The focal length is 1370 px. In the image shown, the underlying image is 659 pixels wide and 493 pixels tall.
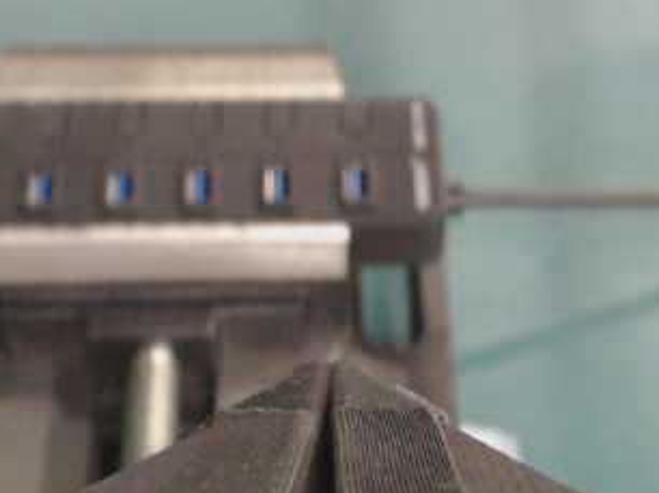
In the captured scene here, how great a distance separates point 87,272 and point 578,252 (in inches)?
5.98

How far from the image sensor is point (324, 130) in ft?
1.199

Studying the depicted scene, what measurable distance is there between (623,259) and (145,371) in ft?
0.498

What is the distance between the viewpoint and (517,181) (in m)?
0.426

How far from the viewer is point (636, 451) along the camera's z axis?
36.8 cm

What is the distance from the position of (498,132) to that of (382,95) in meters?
0.040

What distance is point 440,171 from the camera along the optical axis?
36.5 cm

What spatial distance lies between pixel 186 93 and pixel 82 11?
112 millimetres

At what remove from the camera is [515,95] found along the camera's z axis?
0.449 m

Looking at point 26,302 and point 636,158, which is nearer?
point 26,302

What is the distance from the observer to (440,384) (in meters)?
0.368

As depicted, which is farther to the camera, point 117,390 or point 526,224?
point 526,224

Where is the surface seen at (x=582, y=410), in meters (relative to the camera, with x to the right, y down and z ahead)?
(0.070, 0.045, 0.376)

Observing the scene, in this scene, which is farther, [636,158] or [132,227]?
[636,158]

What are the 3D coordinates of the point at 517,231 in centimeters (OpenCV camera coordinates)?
(5.7, -0.5, 41.5)

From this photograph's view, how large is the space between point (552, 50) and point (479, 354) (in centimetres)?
12.5

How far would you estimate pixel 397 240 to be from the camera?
0.357m

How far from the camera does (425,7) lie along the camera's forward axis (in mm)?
474

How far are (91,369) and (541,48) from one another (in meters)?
0.199

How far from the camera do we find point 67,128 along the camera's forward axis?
366 mm

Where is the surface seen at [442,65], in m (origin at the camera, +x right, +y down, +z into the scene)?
(0.037, -0.060, 0.457)
